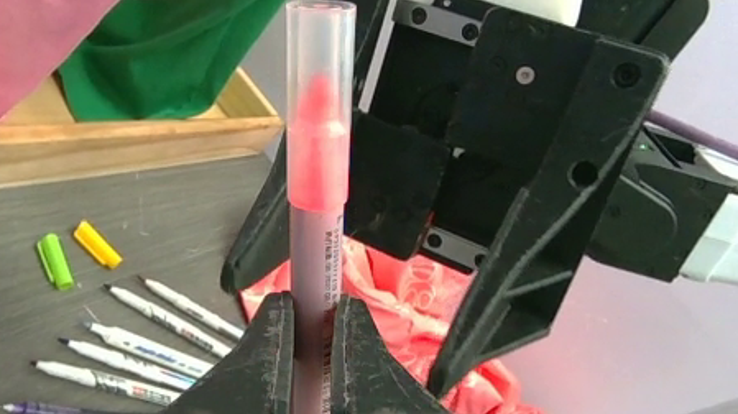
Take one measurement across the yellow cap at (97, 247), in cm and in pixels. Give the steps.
Real size ≈ 4.0 cm
Edges: (77, 226), (115, 265)
Size in pixels = √((115 - 77)² + (265 - 226)²) = 54 px
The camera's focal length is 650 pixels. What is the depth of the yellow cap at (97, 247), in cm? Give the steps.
Distance = focal length · real size / size in pixels = 650 · 4.0 / 54 = 48.1 cm
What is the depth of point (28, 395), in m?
0.376
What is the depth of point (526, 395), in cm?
75.6
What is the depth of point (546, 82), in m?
0.215
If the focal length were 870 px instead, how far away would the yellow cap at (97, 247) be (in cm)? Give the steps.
Distance = focal length · real size / size in pixels = 870 · 4.0 / 54 = 64.4 cm
